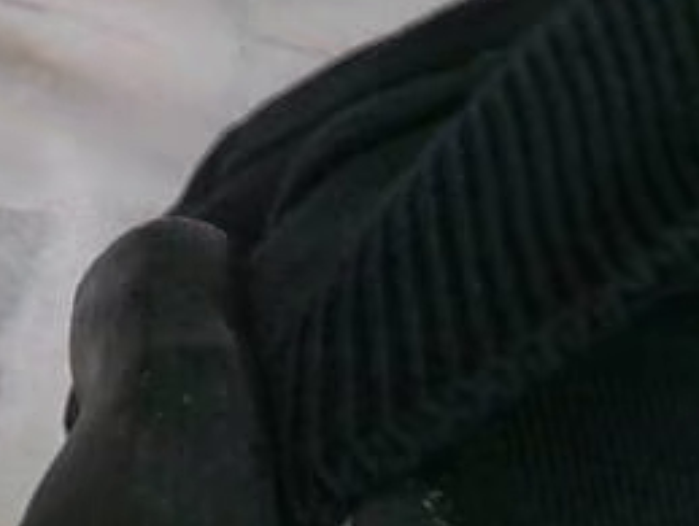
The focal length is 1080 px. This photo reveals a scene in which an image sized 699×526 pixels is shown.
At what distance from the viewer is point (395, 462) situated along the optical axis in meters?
0.064

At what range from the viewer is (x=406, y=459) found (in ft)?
0.210

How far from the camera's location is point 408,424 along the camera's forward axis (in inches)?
2.54

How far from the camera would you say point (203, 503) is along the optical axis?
0.057 meters

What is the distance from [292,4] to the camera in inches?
37.33

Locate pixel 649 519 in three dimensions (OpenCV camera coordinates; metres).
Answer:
(0.025, 0.022, 0.098)

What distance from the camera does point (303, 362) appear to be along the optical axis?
67 mm

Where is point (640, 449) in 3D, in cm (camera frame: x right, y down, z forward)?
(2.4, 1.6, 9.8)

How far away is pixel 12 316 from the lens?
0.759 m

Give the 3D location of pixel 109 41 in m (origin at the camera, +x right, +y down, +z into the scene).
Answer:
(-0.198, -0.183, 0.882)

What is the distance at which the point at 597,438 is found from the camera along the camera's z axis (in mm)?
96

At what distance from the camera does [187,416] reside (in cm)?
6.1
